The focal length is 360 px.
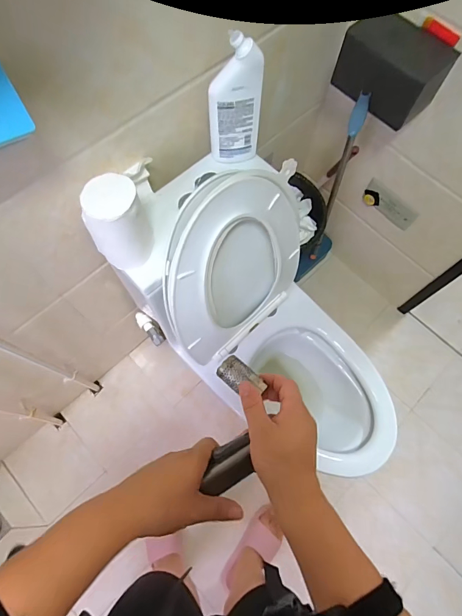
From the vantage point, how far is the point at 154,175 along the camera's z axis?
2.335 feet

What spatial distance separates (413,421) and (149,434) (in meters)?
0.919

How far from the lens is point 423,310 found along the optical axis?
57.32 inches

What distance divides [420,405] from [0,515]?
4.750ft

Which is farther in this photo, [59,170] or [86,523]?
[59,170]

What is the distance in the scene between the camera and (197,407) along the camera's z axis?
127.8 cm

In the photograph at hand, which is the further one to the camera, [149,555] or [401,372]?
[401,372]

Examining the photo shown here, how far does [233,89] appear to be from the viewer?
0.590 metres

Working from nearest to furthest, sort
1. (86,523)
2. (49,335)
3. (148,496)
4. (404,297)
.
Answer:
(86,523) → (148,496) → (49,335) → (404,297)

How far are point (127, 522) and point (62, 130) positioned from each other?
19.63 inches

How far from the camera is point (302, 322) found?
0.999 meters

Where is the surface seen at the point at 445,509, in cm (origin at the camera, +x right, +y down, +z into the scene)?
(71.0, 66.6, 119.8)

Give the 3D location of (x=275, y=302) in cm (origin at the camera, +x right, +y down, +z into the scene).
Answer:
(12.0, -1.4, 98.2)

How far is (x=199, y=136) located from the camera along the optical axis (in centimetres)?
75.3

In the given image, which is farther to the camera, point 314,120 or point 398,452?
point 398,452

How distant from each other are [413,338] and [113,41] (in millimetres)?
1325

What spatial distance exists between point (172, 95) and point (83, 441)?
1.077 metres

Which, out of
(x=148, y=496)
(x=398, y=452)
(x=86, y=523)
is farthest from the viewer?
(x=398, y=452)

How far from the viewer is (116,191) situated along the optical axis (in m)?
0.535

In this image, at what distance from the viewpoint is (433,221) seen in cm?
104.9

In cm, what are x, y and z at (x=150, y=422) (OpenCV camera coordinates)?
(-27.0, 38.2, 121.1)

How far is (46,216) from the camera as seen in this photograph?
0.602 m

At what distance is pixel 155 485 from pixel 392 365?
3.800 feet
